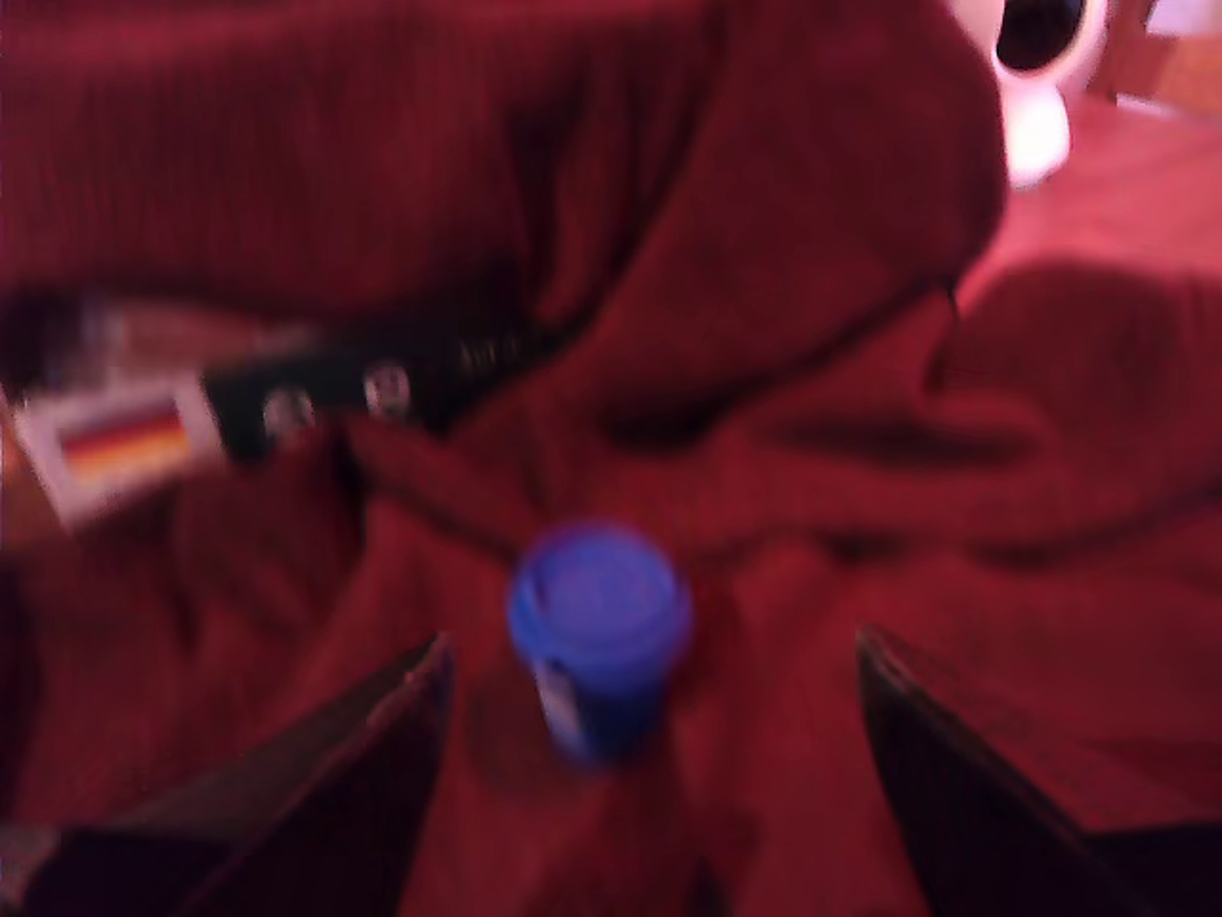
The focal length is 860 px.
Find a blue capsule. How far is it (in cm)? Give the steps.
Pixel: (594, 635)
Edge pixels: (530, 669), (691, 600)
Size in the image = sqrt((691 - 530)**2 + (669 - 600)**2) = 175 px
Real size ~ 3.4 cm
Depth = focal length * real size / size in the image = 860 * 3.4 / 175 = 16.7 cm
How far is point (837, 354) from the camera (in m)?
0.25
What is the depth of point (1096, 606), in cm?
20.6
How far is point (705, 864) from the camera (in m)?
0.16
